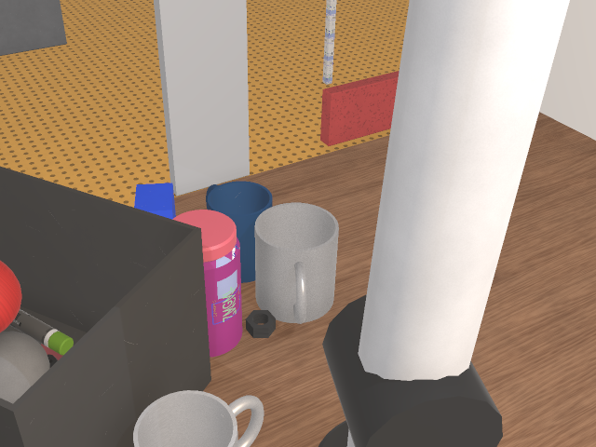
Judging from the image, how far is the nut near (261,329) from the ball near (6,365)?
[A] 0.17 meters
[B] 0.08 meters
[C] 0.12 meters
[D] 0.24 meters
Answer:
D
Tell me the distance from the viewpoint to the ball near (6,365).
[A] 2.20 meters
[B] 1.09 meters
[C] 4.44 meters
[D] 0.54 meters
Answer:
D
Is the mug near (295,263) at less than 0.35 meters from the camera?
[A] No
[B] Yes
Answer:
A
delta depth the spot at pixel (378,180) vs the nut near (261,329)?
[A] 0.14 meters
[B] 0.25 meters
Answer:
B
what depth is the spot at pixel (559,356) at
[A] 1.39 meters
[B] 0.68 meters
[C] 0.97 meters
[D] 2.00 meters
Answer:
B
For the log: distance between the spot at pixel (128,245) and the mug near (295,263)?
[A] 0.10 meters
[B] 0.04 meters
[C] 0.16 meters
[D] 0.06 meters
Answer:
C
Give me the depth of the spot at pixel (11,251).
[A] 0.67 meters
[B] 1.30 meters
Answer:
A
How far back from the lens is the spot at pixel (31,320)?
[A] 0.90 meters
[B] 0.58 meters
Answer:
B
